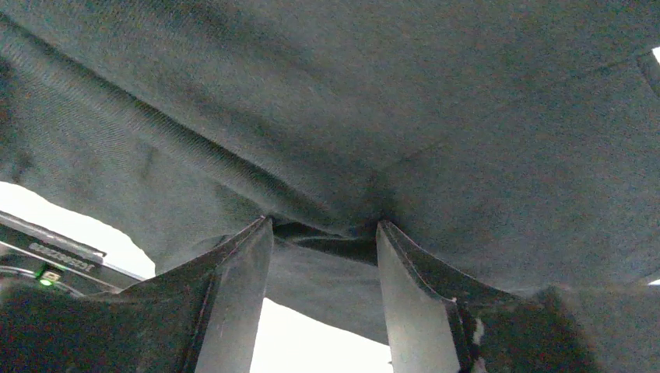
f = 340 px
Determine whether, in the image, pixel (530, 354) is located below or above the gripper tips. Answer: In the image, pixel (530, 354) is below the gripper tips.
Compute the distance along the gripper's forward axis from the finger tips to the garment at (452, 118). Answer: That'd be 0.7 cm.
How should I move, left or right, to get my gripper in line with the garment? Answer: Going by the photo, right.
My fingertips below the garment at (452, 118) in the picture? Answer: Yes.
